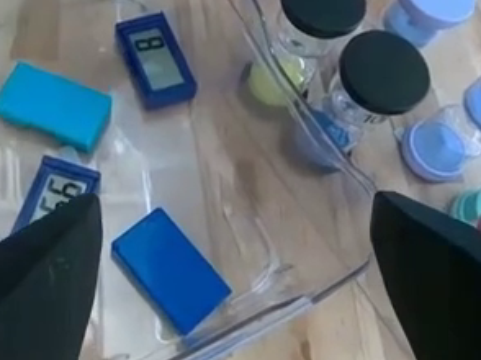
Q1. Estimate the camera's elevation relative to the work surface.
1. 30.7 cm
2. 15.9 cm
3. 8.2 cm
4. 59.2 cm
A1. 1

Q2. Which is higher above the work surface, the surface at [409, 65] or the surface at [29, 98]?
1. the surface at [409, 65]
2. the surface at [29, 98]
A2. 1

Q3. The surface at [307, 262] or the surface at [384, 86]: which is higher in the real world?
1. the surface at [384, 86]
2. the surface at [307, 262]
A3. 1

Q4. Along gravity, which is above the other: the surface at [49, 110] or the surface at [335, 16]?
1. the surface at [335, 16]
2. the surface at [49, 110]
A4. 1

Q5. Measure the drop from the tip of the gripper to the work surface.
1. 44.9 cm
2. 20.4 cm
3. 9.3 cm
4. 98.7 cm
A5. 2

